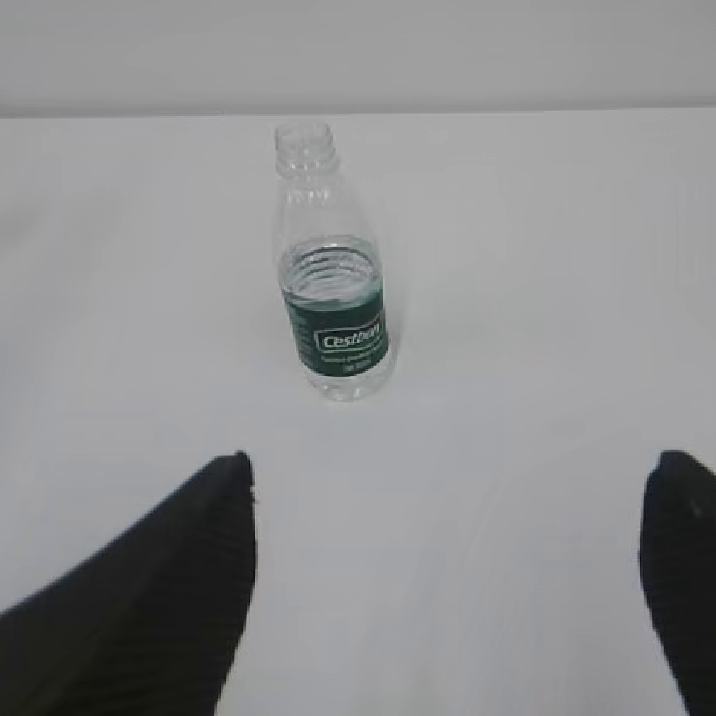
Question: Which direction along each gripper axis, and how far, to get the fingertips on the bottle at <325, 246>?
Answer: left: 5.7 centimeters / down: 5.7 centimeters / forward: 28.6 centimeters

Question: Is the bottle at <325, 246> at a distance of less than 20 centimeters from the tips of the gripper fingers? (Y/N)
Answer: N

